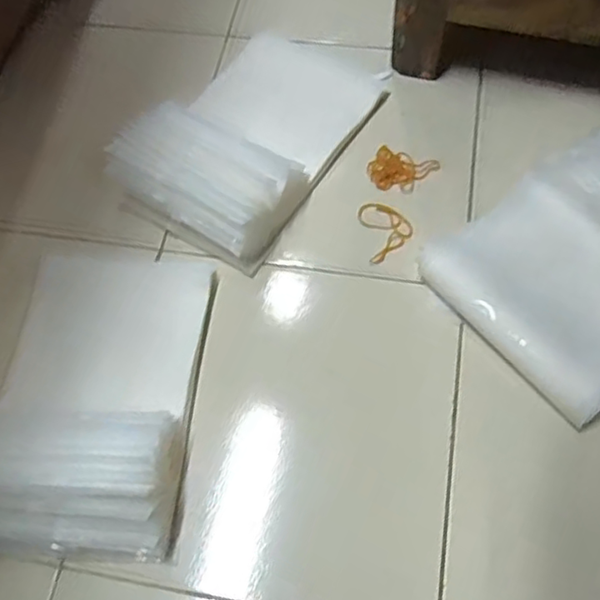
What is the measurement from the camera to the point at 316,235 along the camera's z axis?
0.619m

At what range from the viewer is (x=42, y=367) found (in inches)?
22.26

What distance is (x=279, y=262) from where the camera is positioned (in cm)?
60.8

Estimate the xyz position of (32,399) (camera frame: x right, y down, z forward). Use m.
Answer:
(-0.231, 0.086, 0.542)

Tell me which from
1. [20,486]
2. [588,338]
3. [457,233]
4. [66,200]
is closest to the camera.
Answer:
[20,486]

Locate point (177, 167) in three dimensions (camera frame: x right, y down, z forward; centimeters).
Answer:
(-11.7, -12.6, 59.9)

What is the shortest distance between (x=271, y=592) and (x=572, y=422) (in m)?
0.283

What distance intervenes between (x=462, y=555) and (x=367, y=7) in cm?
66.1

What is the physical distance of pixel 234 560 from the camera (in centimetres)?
50.5

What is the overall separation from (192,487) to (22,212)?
370 millimetres

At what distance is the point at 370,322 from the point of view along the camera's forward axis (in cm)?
60.0

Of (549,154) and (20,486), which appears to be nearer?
(20,486)

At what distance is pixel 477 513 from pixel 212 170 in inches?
15.02

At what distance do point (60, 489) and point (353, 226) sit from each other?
355 millimetres

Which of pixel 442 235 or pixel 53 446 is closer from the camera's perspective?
pixel 53 446

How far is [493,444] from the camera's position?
52.6 cm

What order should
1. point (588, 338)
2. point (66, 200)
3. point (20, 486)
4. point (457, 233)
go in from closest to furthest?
point (20, 486) < point (588, 338) < point (457, 233) < point (66, 200)

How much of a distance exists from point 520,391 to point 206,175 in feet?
1.125

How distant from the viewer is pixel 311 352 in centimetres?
59.4

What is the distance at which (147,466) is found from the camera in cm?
46.8

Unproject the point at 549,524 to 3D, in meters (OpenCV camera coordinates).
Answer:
(0.199, 0.179, 0.500)

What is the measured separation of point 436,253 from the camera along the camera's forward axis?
23.62 inches

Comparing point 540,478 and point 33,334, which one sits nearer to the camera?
point 540,478
